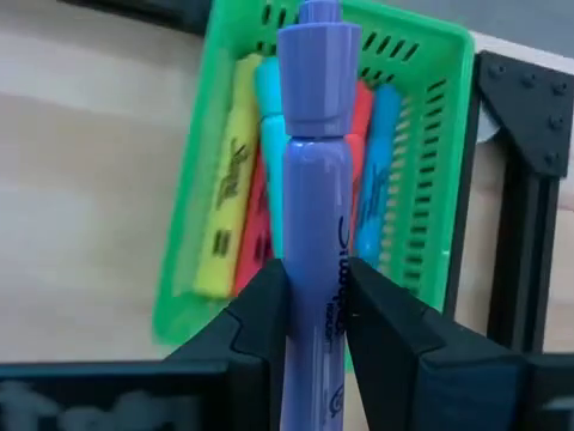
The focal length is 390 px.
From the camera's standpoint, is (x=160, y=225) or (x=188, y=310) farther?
(x=160, y=225)

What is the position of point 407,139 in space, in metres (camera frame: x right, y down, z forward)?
(0.064, -0.041, 0.209)

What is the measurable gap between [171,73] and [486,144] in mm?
187

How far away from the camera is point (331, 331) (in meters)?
0.093

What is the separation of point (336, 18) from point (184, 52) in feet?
0.494

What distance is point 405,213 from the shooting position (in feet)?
0.651

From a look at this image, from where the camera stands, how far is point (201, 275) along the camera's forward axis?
18.0 centimetres

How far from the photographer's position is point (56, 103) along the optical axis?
0.655 ft

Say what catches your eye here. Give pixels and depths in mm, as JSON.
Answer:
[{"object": "purple marker", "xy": [312, 133], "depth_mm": 87}, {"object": "green tray", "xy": [429, 157], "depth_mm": 191}]

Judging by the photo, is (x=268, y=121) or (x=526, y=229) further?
(x=526, y=229)

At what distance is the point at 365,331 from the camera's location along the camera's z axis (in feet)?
0.275

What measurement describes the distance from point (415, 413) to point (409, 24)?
0.168m

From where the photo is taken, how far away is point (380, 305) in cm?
7.7

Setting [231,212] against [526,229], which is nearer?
[231,212]

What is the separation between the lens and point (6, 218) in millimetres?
192

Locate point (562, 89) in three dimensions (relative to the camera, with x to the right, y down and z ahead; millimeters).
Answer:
(156, -72, 220)

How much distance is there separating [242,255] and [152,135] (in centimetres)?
8.3

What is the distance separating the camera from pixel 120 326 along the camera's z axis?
0.198 m
